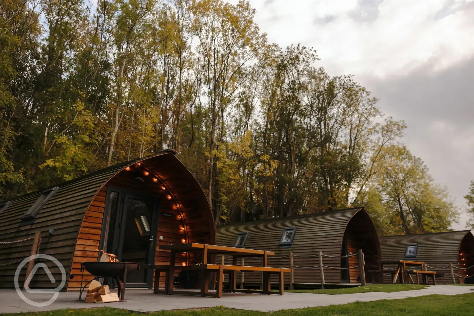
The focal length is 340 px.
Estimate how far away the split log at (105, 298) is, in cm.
467.2
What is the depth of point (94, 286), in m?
4.809
